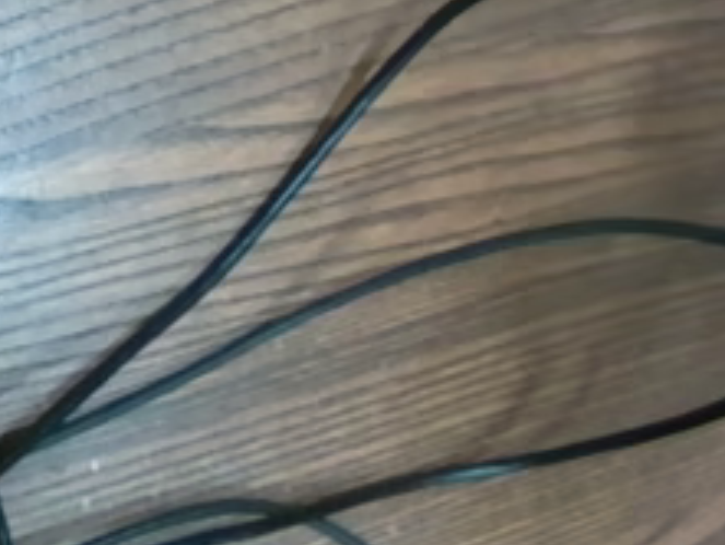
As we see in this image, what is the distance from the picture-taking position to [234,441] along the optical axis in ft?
1.018

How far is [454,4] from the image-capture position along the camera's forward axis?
34.7cm

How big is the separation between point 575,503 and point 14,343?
0.640ft

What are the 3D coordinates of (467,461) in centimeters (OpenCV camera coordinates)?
(3.1, 6.0, 35.1)

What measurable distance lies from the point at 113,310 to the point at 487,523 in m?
0.142

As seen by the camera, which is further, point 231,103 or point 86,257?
point 231,103

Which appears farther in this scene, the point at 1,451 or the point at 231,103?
the point at 231,103

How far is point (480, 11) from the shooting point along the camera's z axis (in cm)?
35.2

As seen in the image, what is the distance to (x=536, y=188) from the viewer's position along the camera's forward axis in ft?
1.191

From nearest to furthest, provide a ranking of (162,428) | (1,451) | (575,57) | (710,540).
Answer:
(1,451), (162,428), (575,57), (710,540)

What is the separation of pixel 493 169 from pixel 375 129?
0.043 metres

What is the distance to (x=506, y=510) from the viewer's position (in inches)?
14.09

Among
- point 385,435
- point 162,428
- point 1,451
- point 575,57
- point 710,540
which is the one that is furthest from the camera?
point 710,540

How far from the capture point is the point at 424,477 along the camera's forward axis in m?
0.339

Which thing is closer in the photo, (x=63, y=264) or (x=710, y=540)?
(x=63, y=264)

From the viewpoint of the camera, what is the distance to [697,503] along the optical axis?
39.7 centimetres

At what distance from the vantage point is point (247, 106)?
31.3 centimetres

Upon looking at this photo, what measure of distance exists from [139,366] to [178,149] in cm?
6.3

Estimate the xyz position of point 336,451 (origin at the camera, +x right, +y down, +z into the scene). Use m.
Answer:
(-0.009, 0.054, 0.327)

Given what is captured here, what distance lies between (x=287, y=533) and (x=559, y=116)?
160 millimetres

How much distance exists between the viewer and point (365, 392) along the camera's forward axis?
1.090ft

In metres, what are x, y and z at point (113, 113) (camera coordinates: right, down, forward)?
(-0.069, -0.045, 0.292)

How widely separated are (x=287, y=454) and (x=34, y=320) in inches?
3.42
